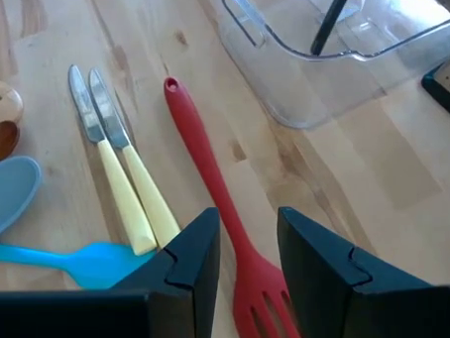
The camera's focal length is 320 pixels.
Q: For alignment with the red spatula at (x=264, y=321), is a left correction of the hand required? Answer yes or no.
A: no
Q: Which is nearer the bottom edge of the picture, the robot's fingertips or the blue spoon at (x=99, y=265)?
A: the blue spoon at (x=99, y=265)
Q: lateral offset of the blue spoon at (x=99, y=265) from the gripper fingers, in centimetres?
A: left: 10.8 centimetres
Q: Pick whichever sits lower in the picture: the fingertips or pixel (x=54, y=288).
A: pixel (x=54, y=288)
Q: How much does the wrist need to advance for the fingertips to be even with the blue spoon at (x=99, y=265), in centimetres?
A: 11.1 centimetres
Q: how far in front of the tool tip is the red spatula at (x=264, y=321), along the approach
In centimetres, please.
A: 7.4 centimetres
